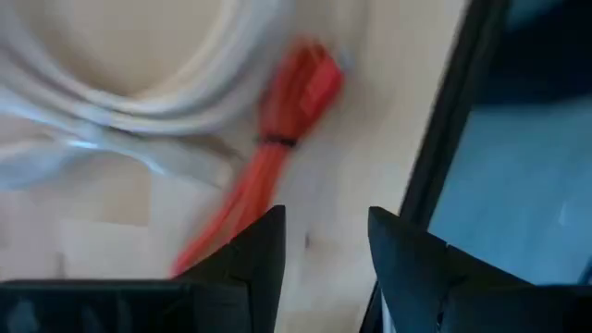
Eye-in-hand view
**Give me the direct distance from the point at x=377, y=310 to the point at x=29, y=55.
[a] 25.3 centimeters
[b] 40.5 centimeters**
a

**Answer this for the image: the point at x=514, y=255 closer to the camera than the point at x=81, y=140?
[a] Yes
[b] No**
b

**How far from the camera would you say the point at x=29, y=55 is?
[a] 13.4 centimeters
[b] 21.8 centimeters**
a

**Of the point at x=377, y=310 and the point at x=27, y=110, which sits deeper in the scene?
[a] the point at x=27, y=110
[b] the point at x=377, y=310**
b

